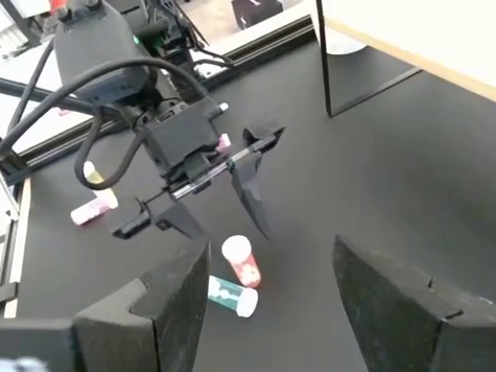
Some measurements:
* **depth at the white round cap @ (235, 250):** 0.313m
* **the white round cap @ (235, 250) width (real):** 0.026m
